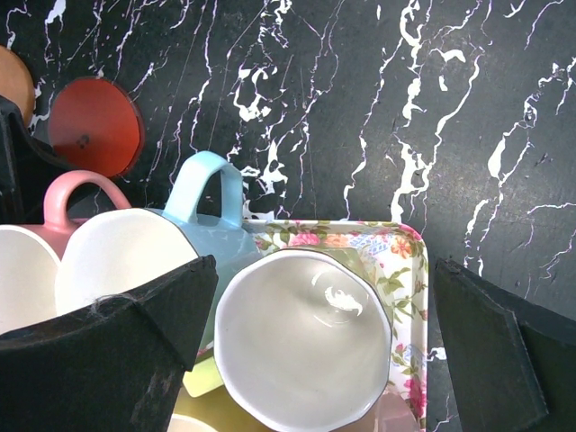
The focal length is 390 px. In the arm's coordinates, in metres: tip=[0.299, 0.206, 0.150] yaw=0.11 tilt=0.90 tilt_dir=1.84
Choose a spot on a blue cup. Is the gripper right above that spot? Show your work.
Blue cup: pixel (218, 236)
Spot straight below the gripper: (332, 261)
Error right in the image ≈ -0.073 m
Error up in the image ≈ 0.010 m
Image right, in the arm's axes = (cos(yaw), sin(yaw)) = (cos(0.11), sin(0.11)) = (0.994, 0.110)
Image up, in the arm's axes = (-sin(yaw), cos(yaw)) = (-0.110, 0.994)
Move = error right × image right + error up × image up = -0.073 × (0.994, 0.110) + 0.010 × (-0.110, 0.994) = (-0.074, 0.002) m
Goal = tip + move = (0.299, 0.206) + (-0.074, 0.002) = (0.225, 0.208) m
Length of the move = √((-0.074)² + 0.002²) = 0.074 m
Lined up (within 0.02 m)? 0.074 ≥ 0.02, so no
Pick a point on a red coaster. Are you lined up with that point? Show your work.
Red coaster: pixel (95, 121)
Spot straight below the gripper: (332, 261)
Error right in the image ≈ -0.219 m
Error up in the image ≈ 0.102 m
Image right, in the arm's axes = (cos(yaw), sin(yaw)) = (cos(0.11), sin(0.11)) = (0.994, 0.110)
Image up, in the arm's axes = (-sin(yaw), cos(yaw)) = (-0.110, 0.994)
Move = error right × image right + error up × image up = -0.219 × (0.994, 0.110) + 0.102 × (-0.110, 0.994) = (-0.229, 0.077) m
Goal = tip + move = (0.299, 0.206) + (-0.229, 0.077) = (0.070, 0.283) m
Length of the move = √((-0.229)² + 0.077²) = 0.242 m
Lined up (within 0.02 m)? 0.242 ≥ 0.02, so no
